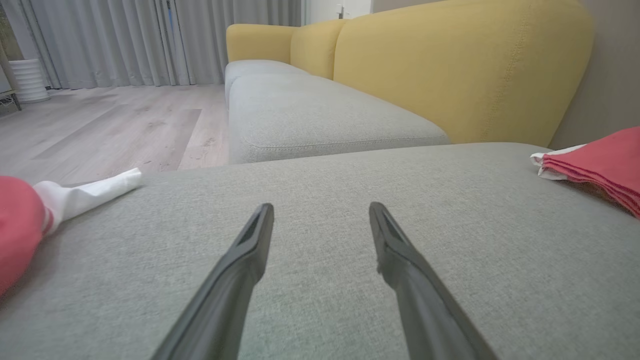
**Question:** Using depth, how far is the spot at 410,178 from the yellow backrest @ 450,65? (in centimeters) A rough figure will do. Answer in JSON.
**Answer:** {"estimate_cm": 57}

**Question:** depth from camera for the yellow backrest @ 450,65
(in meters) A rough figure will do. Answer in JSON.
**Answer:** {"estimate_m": 0.67}

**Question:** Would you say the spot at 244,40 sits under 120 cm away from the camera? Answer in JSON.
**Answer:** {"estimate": false}

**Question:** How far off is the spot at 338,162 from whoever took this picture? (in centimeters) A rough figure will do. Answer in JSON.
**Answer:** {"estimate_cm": 34}

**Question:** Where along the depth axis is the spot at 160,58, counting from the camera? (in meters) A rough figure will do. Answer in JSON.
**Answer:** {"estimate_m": 2.85}

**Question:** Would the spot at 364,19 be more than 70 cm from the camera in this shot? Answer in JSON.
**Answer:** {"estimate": true}

